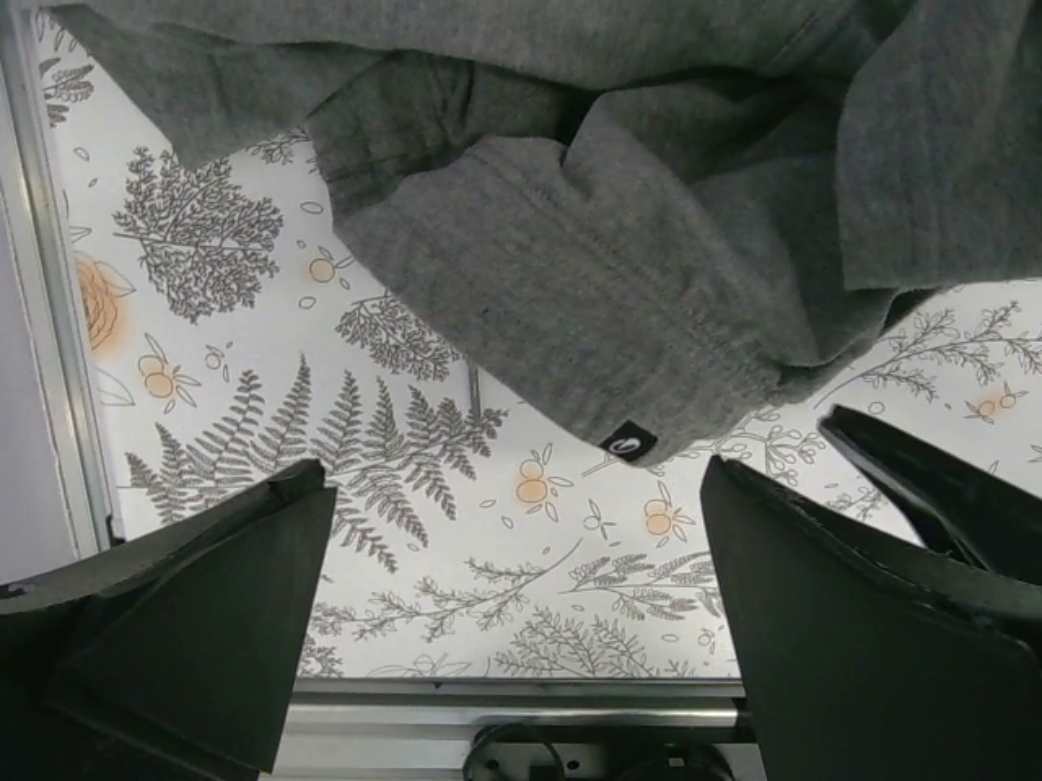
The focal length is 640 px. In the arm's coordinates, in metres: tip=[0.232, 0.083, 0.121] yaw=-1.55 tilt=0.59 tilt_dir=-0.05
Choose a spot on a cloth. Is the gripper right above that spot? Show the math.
Cloth: pixel (663, 210)
Going straight down, the gripper lands at: (508, 365)
Error right in the picture: about 0.037 m
Error up in the picture: about 0.058 m
Picture right, in the arm's axes = (cos(yaw), sin(yaw)) = (cos(-1.55), sin(-1.55)) = (0.021, -1.000)
Picture up, in the arm's axes = (-sin(yaw), cos(yaw)) = (1.000, 0.021)
Move = error right * picture right + error up * picture up = 0.037 * (0.021, -1.000) + 0.058 * (1.000, 0.021) = (0.059, -0.036) m
Target = tip + move = (0.232, 0.083) + (0.059, -0.036) = (0.291, 0.047) m
Distance to move = sqrt(0.059^2 + (-0.036)^2) = 0.069 m
Lined up (within 0.02 m)? 0.069 >= 0.02, so no
